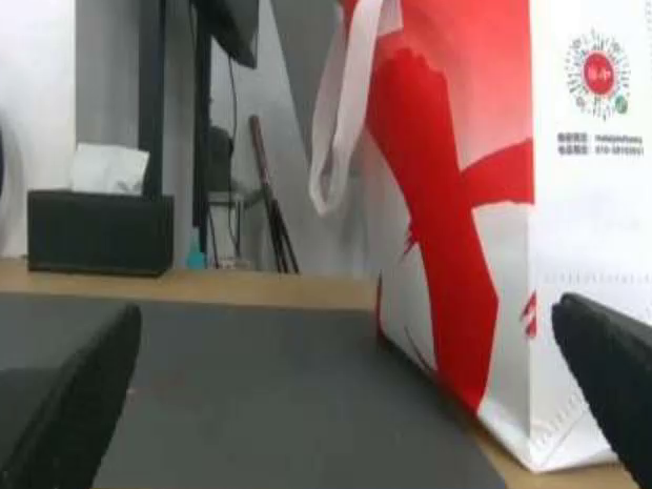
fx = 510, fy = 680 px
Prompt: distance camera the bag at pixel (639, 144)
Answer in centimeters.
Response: approximately 32.7 centimetres

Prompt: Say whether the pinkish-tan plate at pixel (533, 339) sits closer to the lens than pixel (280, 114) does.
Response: I can't see the pinkish-tan plate here.

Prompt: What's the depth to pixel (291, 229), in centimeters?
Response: approximately 299.5 centimetres

